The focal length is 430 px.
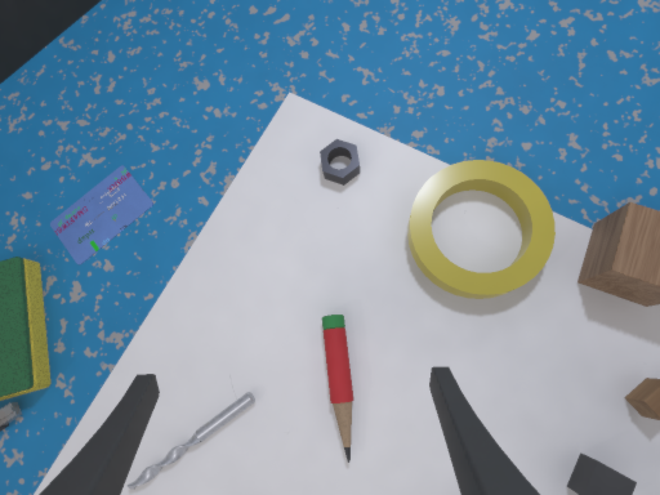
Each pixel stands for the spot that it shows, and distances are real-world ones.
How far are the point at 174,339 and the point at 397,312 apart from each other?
0.612 feet

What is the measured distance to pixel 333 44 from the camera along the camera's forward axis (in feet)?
1.374

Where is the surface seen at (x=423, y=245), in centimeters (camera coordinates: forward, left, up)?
(33.7, -7.3, 0.2)

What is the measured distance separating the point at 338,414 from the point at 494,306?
0.148m

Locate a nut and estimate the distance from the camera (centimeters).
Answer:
[335,152], 38.1 centimeters

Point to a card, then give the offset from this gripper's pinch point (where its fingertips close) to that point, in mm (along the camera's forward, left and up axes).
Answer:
[101, 214], offset (235, 197, 80)

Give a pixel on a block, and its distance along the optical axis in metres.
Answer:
(646, 398), 0.295 metres

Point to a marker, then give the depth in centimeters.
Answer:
[339,375], 32.5 centimeters

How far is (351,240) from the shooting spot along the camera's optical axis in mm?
369

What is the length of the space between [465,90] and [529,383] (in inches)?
10.02

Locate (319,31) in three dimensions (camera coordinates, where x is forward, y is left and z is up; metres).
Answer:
(0.424, 0.011, 0.211)

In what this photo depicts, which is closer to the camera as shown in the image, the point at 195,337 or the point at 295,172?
the point at 195,337

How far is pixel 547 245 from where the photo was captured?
32.7 centimetres

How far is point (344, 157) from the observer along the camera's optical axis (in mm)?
388

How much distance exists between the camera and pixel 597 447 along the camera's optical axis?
0.313 meters

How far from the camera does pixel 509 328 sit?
33.9cm

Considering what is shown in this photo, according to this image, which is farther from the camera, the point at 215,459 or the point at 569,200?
the point at 569,200

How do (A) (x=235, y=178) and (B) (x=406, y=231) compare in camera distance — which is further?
(A) (x=235, y=178)

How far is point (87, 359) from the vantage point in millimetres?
367

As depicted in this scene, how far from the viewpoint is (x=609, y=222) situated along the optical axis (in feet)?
1.063

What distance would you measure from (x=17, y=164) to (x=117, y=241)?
0.456ft

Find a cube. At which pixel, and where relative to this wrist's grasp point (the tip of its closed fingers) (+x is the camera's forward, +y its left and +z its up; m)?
(598,478), offset (0.122, -0.190, -0.102)
